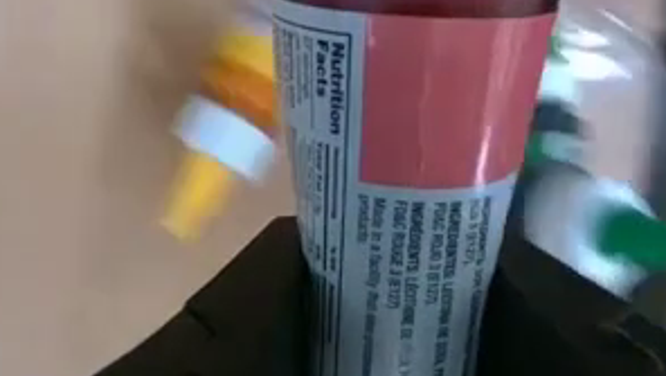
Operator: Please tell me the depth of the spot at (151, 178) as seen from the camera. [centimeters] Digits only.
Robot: 24.3
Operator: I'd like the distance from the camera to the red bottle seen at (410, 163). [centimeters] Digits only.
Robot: 7.3
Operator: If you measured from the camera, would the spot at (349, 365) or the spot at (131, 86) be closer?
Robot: spot at (349, 365)
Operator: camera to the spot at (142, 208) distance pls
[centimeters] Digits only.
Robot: 24.3
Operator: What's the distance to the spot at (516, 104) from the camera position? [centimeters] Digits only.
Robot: 7.4
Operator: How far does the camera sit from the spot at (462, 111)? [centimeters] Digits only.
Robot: 7.1
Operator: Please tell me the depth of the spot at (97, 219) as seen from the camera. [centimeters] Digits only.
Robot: 23.6
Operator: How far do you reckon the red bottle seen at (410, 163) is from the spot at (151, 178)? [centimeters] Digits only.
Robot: 18.3
